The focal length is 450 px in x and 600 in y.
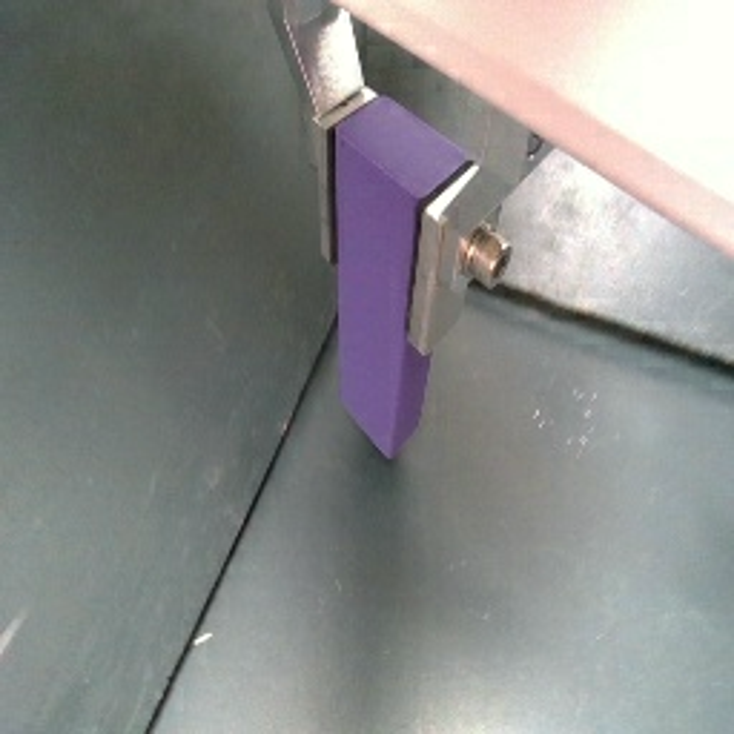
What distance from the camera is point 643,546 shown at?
7.41 inches

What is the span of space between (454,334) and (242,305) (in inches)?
4.43

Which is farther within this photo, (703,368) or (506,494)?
(703,368)

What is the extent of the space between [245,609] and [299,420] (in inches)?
2.70

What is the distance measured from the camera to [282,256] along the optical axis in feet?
0.710

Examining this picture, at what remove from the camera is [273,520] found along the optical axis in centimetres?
19.4

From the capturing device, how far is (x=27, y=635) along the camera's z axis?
0.435ft

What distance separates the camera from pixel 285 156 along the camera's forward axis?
0.739ft

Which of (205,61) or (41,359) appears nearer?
(41,359)

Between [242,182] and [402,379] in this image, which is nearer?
[402,379]

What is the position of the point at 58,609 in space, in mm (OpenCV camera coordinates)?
(-93, 56, 138)

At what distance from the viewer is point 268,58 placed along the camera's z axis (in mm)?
225

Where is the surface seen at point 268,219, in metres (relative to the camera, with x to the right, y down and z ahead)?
(-0.043, -0.054, 0.213)

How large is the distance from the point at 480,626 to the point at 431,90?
0.207 m

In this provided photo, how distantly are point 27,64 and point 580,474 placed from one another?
247mm

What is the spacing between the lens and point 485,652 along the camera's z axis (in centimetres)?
17.0

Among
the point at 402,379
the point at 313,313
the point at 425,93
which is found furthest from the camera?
the point at 425,93

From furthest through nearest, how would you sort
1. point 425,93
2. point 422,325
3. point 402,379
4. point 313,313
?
point 425,93
point 313,313
point 402,379
point 422,325

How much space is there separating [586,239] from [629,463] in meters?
0.088

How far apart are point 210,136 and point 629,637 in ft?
0.759

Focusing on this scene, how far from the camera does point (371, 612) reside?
0.579 feet

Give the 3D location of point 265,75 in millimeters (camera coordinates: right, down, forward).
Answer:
(-46, -110, 222)

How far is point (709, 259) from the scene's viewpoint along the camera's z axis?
0.219 meters
